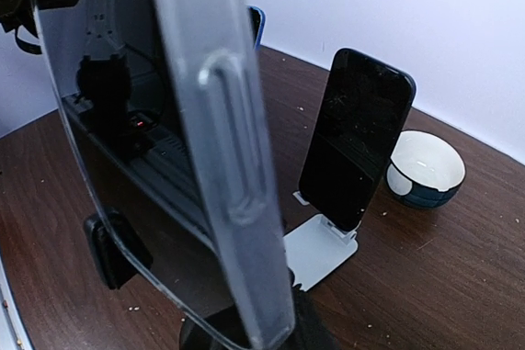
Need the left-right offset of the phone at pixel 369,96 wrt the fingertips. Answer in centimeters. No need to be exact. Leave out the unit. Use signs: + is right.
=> +8
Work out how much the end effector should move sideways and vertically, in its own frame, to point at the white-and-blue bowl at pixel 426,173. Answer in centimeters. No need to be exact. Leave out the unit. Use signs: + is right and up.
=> +24, -12
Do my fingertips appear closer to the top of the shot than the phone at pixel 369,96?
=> no
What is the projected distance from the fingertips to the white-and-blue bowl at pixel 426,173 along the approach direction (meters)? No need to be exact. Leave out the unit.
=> 0.28
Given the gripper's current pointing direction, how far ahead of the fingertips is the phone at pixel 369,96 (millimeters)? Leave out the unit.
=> 146
